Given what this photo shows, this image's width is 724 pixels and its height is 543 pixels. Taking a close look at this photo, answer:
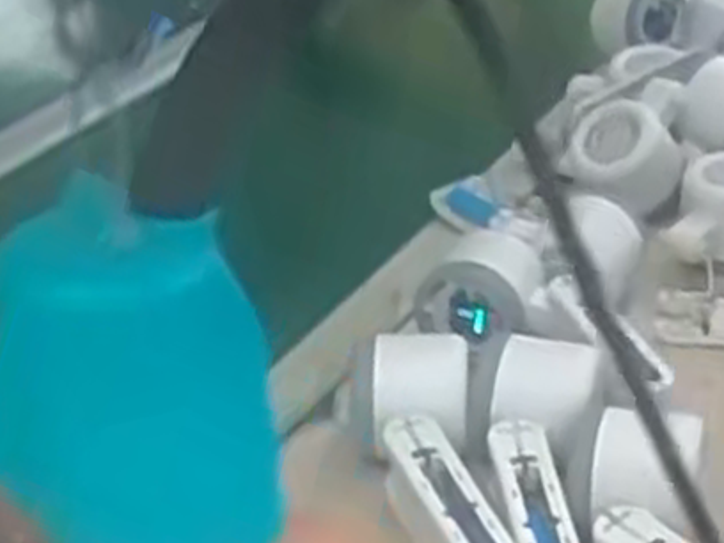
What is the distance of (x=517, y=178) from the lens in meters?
0.92

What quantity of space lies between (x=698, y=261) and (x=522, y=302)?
5.06 inches

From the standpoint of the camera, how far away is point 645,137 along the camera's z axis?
2.815 ft

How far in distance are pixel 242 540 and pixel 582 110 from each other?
0.70 meters

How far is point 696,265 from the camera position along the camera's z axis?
80.1 cm

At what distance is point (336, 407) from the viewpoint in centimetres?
70.6

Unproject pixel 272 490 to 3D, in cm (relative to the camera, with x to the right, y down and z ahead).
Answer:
(-1.5, 3.8, 24.9)

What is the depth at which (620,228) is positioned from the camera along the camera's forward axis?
30.59 inches

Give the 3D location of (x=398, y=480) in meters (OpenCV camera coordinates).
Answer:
(0.016, 0.091, 0.618)

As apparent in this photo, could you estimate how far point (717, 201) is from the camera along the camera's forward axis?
80.4 centimetres

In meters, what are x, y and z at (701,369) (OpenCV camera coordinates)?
(0.176, 0.051, 0.719)

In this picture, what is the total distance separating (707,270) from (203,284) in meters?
0.62

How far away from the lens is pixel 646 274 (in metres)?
0.79

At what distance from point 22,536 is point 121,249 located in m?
0.05

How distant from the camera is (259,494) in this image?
0.25 meters

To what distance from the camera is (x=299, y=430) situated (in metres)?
0.70
